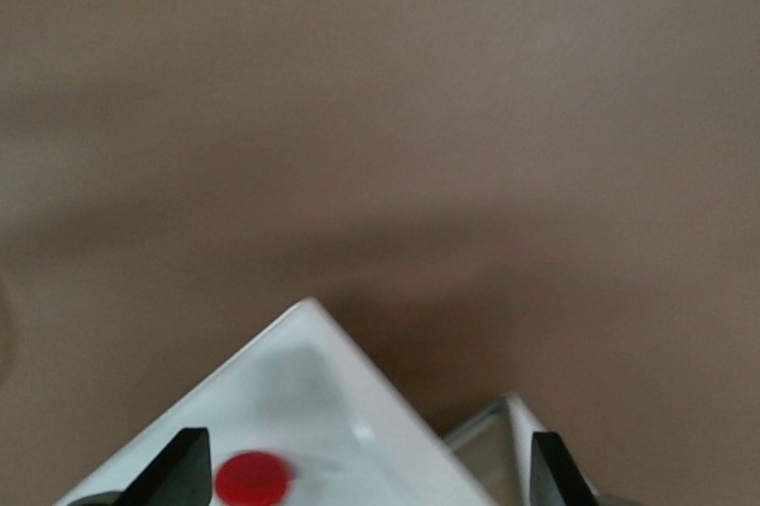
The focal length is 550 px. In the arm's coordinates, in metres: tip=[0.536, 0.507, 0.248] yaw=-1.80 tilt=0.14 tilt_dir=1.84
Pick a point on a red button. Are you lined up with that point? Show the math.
Red button: pixel (254, 478)
Spot straight below the gripper: (434, 267)
Error right in the picture ≈ -0.066 m
Error up in the picture ≈ -0.052 m
Picture right, in the arm's axes = (cos(yaw), sin(yaw)) = (cos(-1.80), sin(-1.80)) = (-0.227, -0.974)
Picture up, in the arm's axes = (-sin(yaw), cos(yaw)) = (0.974, -0.227)
Move = error right * picture right + error up * picture up = -0.066 * (-0.227, -0.974) + (-0.052) * (0.974, -0.227) = (-0.036, 0.076) m
New position = tip + move = (0.536, 0.507) + (-0.036, 0.076) = (0.500, 0.583) m
Length of the move = sqrt((-0.036)^2 + 0.076^2) = 0.084 m
Lined up (within 0.02 m)? 0.084 >= 0.02, so no
